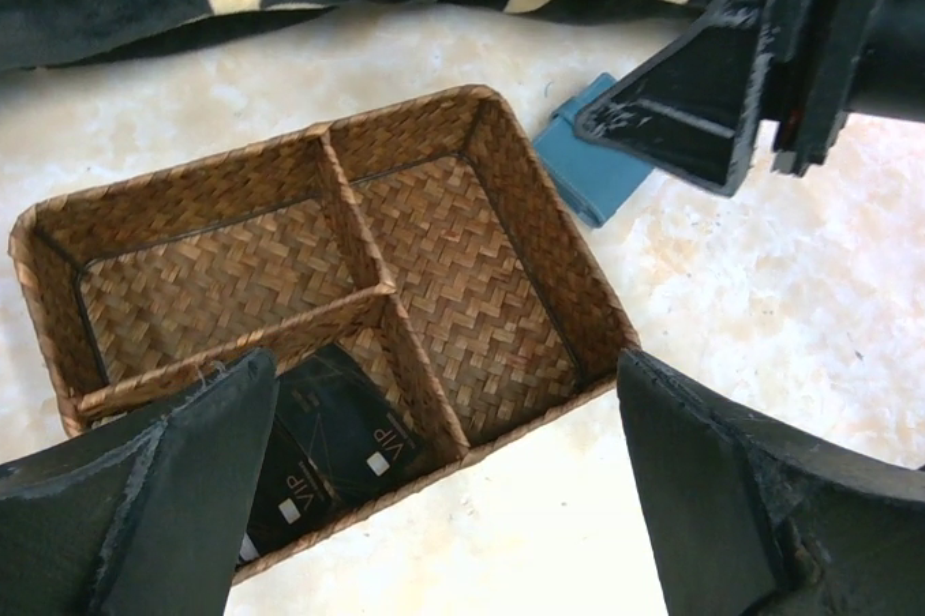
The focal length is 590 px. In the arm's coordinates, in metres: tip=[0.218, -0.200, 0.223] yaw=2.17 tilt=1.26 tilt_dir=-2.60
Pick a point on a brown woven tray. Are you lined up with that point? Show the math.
Brown woven tray: pixel (156, 285)
Spot straight below the gripper: (374, 455)
Offset right in the image ≈ -0.132 m
Offset up in the image ≈ 0.092 m
Image right, in the arm's axes = (cos(yaw), sin(yaw)) = (cos(2.17), sin(2.17)) = (-0.564, 0.826)
Image up, in the arm's axes = (-sin(yaw), cos(yaw)) = (-0.826, -0.564)
Move = offset right × image right + offset up × image up = -0.132 × (-0.564, 0.826) + 0.092 × (-0.826, -0.564) = (-0.002, -0.161) m
Goal = tip + move = (0.218, -0.200) + (-0.002, -0.161) = (0.216, -0.361) m
Distance to move = √((-0.002)² + (-0.161)²) = 0.161 m
Lined up (within 0.02 m)? 0.161 ≥ 0.02, so no
